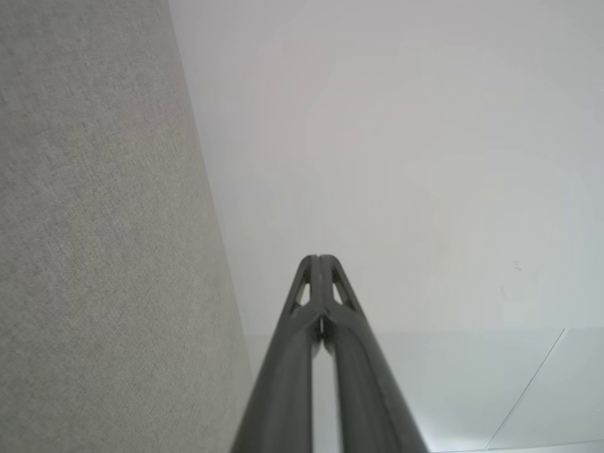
Range to the grey fabric at pixel x=44, y=251 in millimeters?
Answer: about 172 millimeters
please estimate depth for the spot at pixel x=32, y=245
(Unit: millimeters)
Answer: about 165 millimeters
How far are the spot at pixel x=202, y=212 and the grey fabric at pixel x=44, y=251 from each other in millimeters?
Answer: about 221 millimeters
the camera and the spot at pixel x=60, y=128 less than 100 millimeters apart?
Answer: nope
How far off is the spot at pixel x=13, y=343 from whoever took this picture in millimeters?
Answer: about 155 millimeters
Where along the depth axis is the spot at pixel x=202, y=212, counting from the camera in millimeters?
Answer: about 390 millimeters
How much distance separates the camera from the spot at pixel x=2, y=40 in millimeters?
Answer: about 147 millimeters
